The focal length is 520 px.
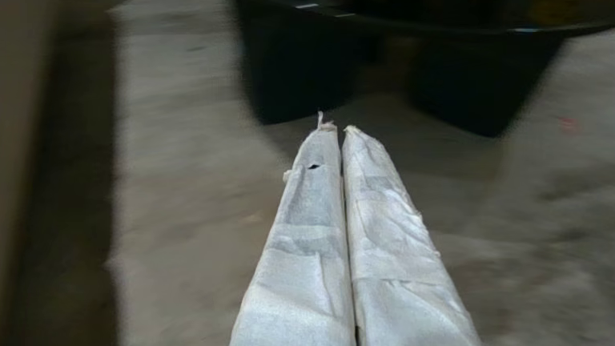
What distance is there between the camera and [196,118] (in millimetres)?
1164

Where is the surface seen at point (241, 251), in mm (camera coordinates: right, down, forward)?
(-120, 141, 911)

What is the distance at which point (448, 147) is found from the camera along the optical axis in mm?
1142

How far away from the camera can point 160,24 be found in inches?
56.75

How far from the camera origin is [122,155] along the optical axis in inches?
41.94

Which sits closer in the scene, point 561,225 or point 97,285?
point 97,285

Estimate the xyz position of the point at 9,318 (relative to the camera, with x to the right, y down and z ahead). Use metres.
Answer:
(-0.471, 0.229, 0.789)

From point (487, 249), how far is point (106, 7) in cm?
123.4

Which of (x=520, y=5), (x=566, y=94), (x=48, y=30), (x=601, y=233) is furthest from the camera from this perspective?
(x=566, y=94)

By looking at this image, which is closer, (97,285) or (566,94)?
(97,285)

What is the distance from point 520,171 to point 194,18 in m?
0.967

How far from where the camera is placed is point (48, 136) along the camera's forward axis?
3.588ft

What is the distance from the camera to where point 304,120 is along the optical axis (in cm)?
117.5

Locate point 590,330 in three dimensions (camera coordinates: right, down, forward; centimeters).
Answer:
(45.6, 25.5, 84.5)

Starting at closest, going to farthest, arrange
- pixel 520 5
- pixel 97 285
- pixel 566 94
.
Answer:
1. pixel 520 5
2. pixel 97 285
3. pixel 566 94

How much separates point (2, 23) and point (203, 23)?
727 millimetres

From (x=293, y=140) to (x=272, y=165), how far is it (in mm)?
76

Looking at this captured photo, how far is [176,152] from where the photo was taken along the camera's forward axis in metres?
1.083

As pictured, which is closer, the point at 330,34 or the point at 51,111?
the point at 330,34

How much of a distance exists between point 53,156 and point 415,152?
0.766 metres

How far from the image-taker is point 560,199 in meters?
1.051

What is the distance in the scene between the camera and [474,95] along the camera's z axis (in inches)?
43.99

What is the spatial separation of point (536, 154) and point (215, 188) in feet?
2.292
